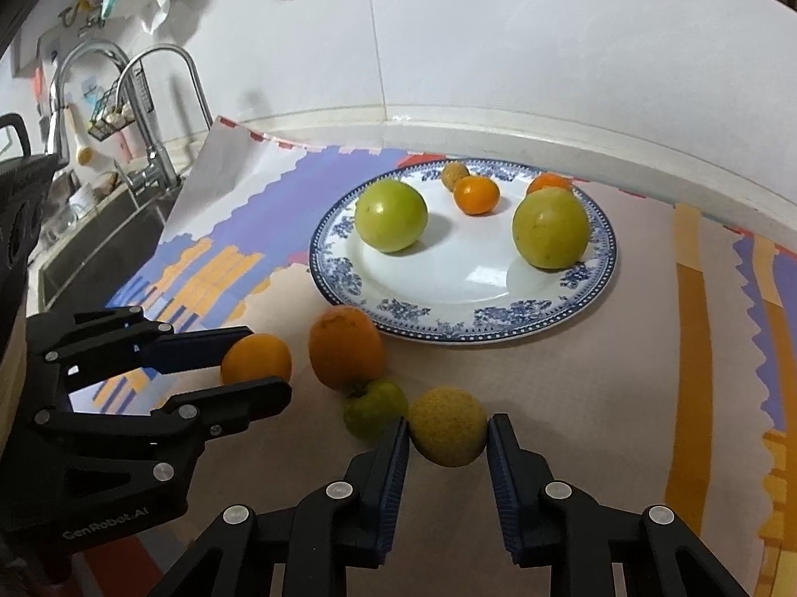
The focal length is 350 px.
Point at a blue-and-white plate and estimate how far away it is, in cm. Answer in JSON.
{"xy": [463, 286], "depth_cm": 21.4}
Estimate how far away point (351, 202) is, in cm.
27.5
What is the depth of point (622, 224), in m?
0.249
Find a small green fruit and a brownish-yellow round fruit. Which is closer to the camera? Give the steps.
Small green fruit: pixel (371, 411), depth ≈ 14.0 cm
Brownish-yellow round fruit: pixel (447, 417), depth ≈ 11.1 cm
Compare the depths: 11.1 < 14.0
Closer: brownish-yellow round fruit
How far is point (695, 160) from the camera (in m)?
0.227
